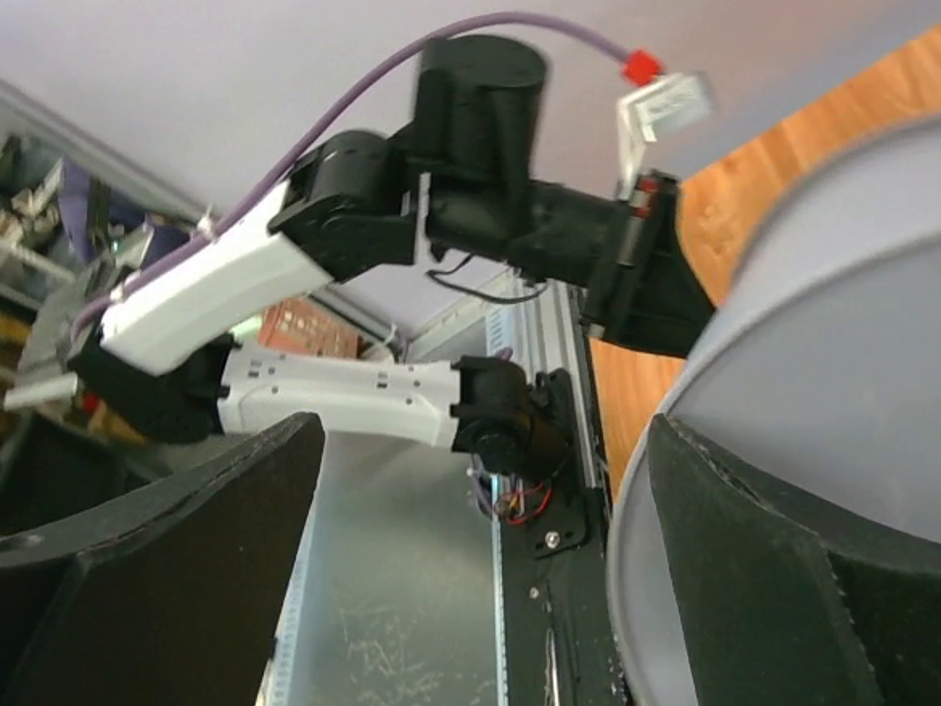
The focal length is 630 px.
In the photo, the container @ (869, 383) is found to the right of the gripper.
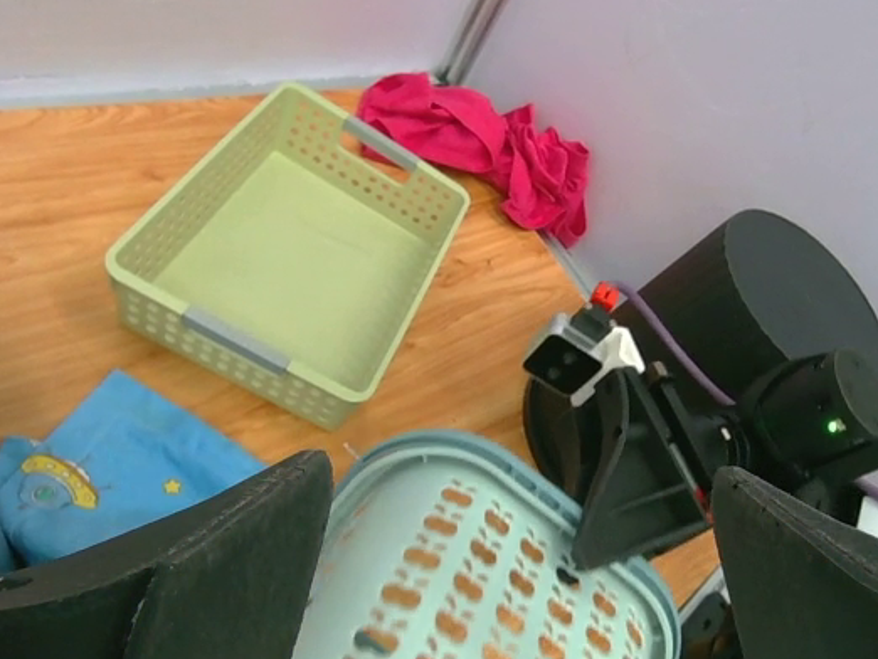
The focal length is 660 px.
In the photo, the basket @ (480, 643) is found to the left of the gripper.
